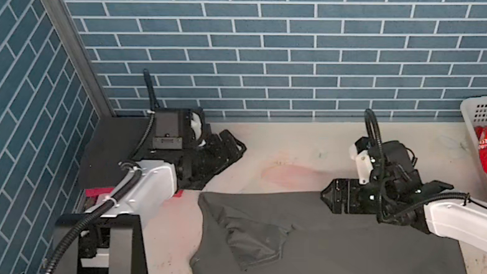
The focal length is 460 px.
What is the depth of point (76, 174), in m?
1.091
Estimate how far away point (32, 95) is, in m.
0.933
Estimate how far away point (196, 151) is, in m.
0.850
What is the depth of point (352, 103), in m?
1.229
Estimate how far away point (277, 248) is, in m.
0.974
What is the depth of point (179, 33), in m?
1.059
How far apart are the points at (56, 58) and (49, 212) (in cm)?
34.2
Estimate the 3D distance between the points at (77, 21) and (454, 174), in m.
0.961
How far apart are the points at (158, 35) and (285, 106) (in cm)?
36.5
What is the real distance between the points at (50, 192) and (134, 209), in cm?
54.2
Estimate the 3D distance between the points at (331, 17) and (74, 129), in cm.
66.7
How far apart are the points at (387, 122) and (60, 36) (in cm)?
83.2
